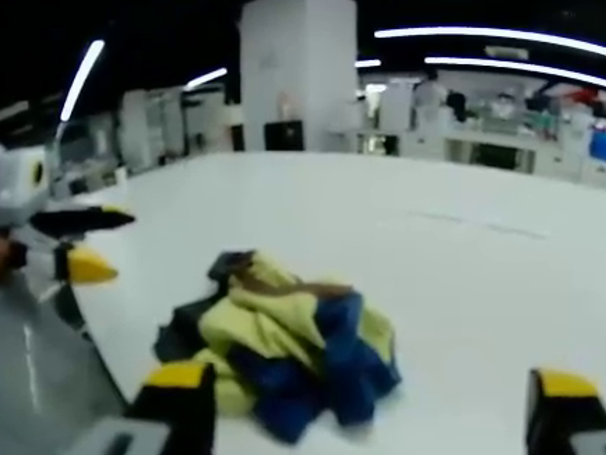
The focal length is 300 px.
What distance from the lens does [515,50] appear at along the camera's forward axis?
3.81 metres

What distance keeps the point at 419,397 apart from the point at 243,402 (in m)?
0.14

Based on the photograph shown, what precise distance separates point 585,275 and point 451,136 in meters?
2.19

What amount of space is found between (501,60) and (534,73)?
0.95 m

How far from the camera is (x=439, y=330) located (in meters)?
0.27

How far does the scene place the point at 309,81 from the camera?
257.1 cm

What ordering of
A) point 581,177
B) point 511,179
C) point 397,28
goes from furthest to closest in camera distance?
point 397,28 > point 581,177 > point 511,179

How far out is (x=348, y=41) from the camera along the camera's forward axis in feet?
9.35

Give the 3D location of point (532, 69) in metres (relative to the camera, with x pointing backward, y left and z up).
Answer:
(-4.039, -4.538, 3.436)

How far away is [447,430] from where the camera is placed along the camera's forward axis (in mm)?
161

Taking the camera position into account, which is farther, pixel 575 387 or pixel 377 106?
pixel 377 106

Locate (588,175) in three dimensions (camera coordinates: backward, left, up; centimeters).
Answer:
(-142.0, -213.7, 43.1)

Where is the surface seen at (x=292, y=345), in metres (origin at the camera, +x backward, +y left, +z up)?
(-0.219, 0.011, -0.092)

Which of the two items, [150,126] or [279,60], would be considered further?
[150,126]

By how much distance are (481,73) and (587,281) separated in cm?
665.2

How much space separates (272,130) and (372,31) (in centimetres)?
324.0

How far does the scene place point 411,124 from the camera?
7.711 feet

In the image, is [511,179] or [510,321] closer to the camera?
[510,321]

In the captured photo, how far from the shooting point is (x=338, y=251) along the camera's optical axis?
0.45 m

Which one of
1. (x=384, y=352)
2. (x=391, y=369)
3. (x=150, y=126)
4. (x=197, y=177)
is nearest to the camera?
(x=391, y=369)

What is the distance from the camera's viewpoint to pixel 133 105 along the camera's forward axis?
15.592 ft

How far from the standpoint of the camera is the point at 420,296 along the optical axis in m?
0.32

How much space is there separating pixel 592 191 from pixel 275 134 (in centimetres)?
256.6
